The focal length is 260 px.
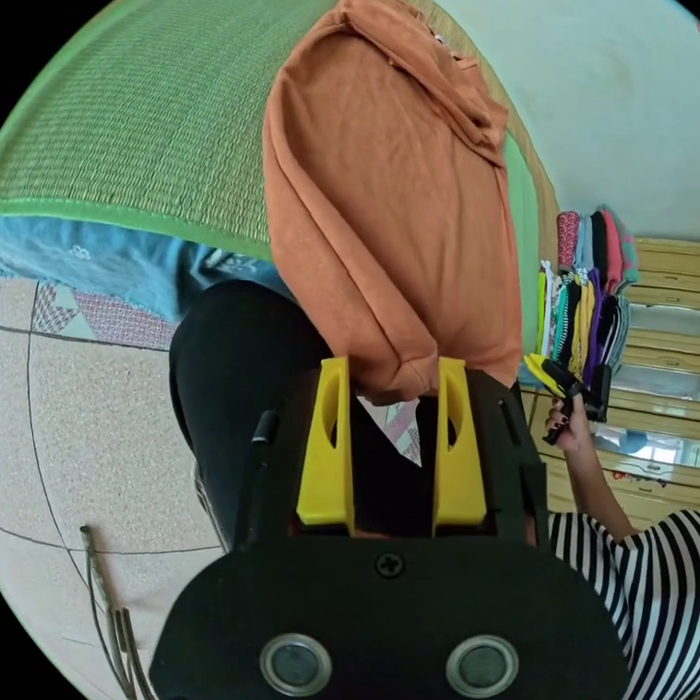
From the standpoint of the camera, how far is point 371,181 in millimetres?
223

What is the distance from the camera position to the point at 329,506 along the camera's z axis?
0.06m

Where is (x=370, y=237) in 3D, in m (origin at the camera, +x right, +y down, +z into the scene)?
(0.016, -0.102, 0.224)

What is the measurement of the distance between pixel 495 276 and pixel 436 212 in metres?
0.17

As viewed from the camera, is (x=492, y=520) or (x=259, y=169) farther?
(x=259, y=169)

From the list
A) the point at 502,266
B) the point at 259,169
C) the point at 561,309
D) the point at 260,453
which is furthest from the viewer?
the point at 561,309

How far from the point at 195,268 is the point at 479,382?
22.3 cm

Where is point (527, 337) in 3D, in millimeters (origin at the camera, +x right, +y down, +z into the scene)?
(474, -43, 592)

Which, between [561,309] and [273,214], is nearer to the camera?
[273,214]

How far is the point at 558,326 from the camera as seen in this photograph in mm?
604

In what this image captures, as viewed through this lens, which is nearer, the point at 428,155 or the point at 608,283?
the point at 428,155

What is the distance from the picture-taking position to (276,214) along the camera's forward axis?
0.462 feet

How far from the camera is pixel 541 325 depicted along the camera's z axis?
62.9 cm

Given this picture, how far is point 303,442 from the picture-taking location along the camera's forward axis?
8.1 cm

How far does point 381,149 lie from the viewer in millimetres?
229

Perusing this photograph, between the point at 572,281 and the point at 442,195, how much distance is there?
614 mm

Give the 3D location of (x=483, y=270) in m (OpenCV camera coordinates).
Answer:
(0.199, -0.125, 0.350)

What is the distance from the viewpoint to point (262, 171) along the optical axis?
0.17m

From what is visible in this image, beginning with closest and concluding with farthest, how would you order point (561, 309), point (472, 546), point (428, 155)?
point (472, 546)
point (428, 155)
point (561, 309)

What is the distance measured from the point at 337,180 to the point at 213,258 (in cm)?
12.2

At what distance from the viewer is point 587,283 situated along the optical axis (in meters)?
0.53

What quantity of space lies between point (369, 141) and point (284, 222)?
17.1 centimetres

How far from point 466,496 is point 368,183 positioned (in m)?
0.26
